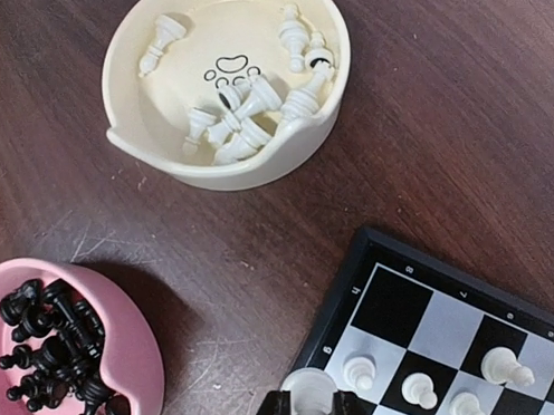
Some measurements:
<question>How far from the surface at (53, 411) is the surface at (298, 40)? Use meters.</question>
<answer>0.261m.</answer>
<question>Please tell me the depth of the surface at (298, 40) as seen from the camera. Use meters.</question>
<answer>0.189m.</answer>
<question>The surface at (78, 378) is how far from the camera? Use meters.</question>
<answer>0.172m.</answer>
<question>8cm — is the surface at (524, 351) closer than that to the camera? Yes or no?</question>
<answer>No.</answer>
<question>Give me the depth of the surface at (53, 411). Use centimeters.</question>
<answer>18.3cm.</answer>
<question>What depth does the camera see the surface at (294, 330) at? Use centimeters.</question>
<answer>19.0cm.</answer>
